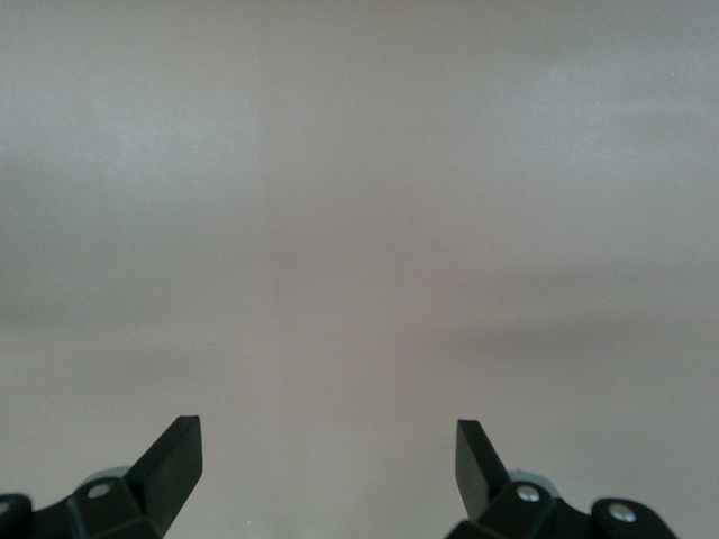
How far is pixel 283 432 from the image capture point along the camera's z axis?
61.1cm

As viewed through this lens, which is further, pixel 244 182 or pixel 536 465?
pixel 536 465

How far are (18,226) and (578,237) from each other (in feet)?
2.393

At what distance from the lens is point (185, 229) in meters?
0.562

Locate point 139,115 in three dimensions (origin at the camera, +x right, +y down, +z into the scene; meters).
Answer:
(-0.277, -0.195, 0.537)

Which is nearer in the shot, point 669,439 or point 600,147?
point 600,147

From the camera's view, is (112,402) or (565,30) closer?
(565,30)

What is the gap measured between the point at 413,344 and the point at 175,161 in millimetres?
390

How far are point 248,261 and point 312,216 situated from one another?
10.3cm

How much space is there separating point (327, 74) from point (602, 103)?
344 mm

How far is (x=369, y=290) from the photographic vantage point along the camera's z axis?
0.577m

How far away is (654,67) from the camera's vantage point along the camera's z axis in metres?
0.531

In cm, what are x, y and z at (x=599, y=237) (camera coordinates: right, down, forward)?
(31.1, -4.4, 56.6)

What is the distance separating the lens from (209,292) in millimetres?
576

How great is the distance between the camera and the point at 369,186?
55.4 centimetres

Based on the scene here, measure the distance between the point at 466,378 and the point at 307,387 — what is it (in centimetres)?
22.0

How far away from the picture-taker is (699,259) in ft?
1.877

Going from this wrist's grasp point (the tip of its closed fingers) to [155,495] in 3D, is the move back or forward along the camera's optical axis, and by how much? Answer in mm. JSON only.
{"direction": "back", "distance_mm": 46}

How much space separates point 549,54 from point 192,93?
1.449 ft

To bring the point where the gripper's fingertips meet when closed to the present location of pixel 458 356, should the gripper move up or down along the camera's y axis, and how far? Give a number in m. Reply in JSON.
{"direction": "down", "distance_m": 0.057}

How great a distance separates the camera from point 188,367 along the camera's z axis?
1.949 feet

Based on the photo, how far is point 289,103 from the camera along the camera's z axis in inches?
21.11

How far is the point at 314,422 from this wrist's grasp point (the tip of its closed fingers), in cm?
47.4

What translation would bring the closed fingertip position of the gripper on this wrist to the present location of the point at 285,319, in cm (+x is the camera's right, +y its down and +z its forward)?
(-9.2, 0.5, 41.9)

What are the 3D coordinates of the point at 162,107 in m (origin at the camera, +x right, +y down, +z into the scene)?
(-0.248, -0.204, 0.536)
